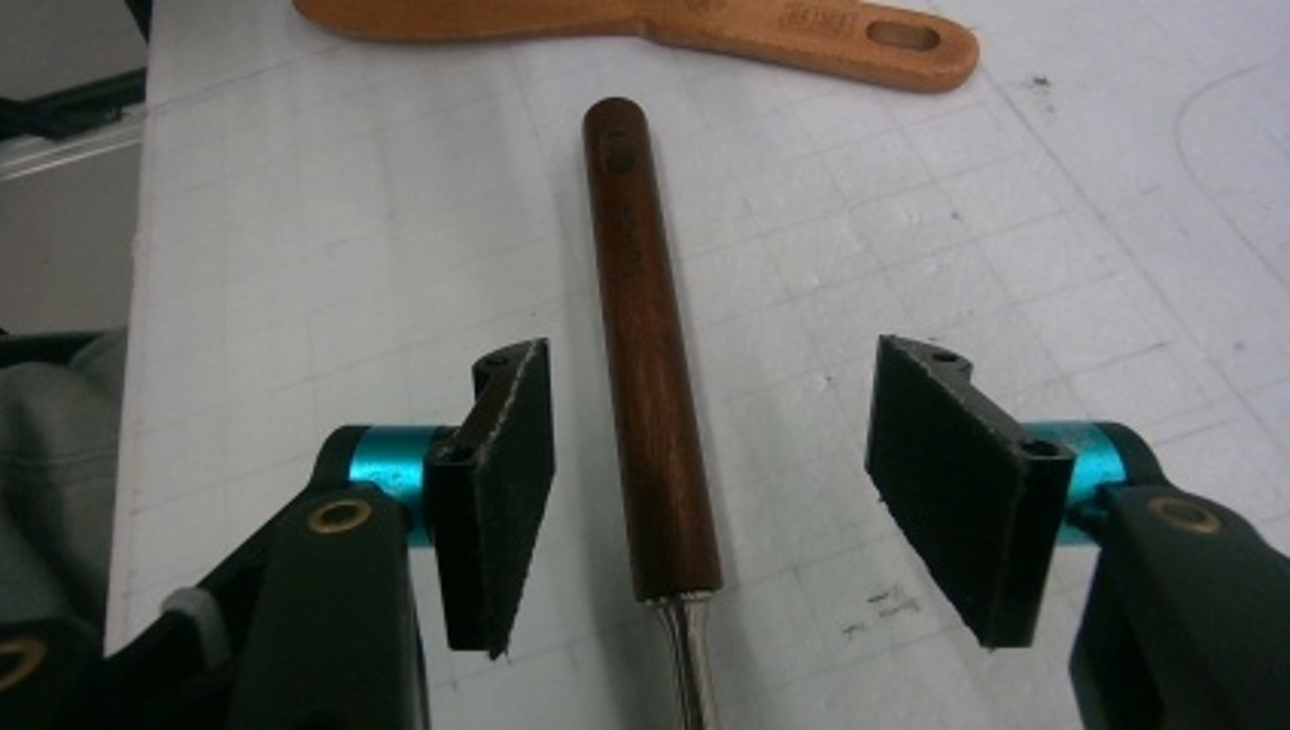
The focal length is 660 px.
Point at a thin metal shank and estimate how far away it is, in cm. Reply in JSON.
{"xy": [683, 609], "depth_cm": 12.7}
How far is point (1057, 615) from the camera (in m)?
0.124
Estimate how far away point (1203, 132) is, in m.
0.166
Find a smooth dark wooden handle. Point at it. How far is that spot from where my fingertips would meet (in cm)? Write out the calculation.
Where the fingertips would meet: pixel (698, 412), depth ~ 11.2 cm
Smooth dark wooden handle: pixel (661, 457), depth ~ 13.2 cm
Forward = object depth - fingertip depth = 13.2 - 11.2 = 2.0 cm
Right of the fingertips ~ -0.6 cm
Down from the fingertips ~ 1.1 cm
Distance = sqrt(forward**2 + right**2 + down**2) = sqrt(2.0**2 + (-0.6)**2 + 1.1**2) = 2.4 cm
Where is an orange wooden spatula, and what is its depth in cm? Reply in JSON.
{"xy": [862, 41], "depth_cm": 18.1}
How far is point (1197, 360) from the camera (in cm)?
14.2
